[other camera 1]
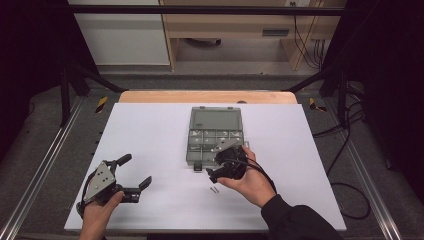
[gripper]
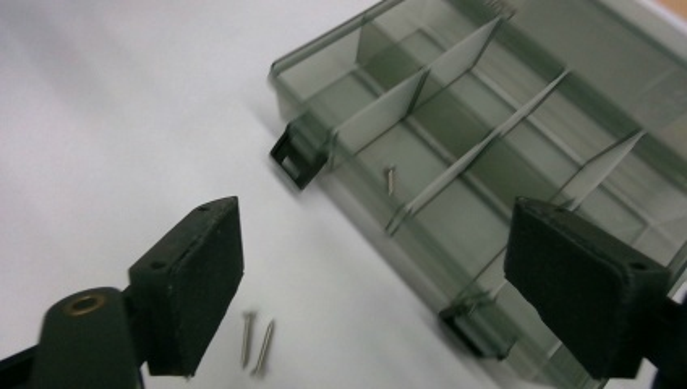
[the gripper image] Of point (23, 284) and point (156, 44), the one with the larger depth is point (156, 44).
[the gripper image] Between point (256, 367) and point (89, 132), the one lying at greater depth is point (89, 132).
